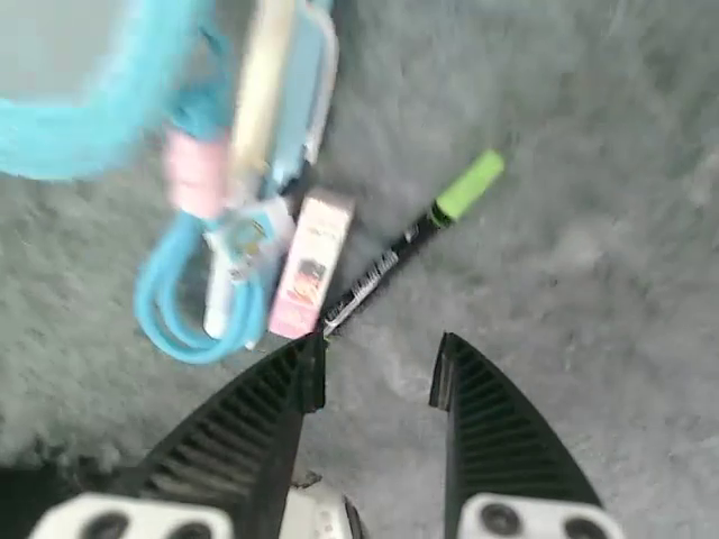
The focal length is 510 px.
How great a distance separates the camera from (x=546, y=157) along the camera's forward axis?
6.93 inches

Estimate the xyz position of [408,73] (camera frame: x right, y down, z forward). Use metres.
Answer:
(0.013, -0.064, 0.166)

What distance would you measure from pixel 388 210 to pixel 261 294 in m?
0.06

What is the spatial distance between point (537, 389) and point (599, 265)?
2.48 inches

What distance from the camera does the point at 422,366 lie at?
0.22 metres

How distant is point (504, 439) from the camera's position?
0.09 m

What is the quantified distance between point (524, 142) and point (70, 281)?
18.7cm

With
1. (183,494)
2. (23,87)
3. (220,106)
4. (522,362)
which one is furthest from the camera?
(522,362)

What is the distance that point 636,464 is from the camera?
241mm

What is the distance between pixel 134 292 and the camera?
21.1cm

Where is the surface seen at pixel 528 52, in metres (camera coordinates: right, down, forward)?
(0.051, -0.069, 0.162)

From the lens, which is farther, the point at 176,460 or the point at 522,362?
the point at 522,362

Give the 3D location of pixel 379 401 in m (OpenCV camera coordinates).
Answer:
(0.005, 0.060, 0.232)

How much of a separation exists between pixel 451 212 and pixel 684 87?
84 mm

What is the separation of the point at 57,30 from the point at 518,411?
7.14 inches

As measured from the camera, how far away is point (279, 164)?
17.4 centimetres

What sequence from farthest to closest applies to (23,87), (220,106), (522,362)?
(522,362) → (23,87) → (220,106)

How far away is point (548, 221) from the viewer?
18.6cm

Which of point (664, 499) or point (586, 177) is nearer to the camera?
point (586, 177)

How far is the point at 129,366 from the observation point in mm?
231

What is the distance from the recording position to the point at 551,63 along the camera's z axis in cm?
16.3

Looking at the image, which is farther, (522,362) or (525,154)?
(522,362)
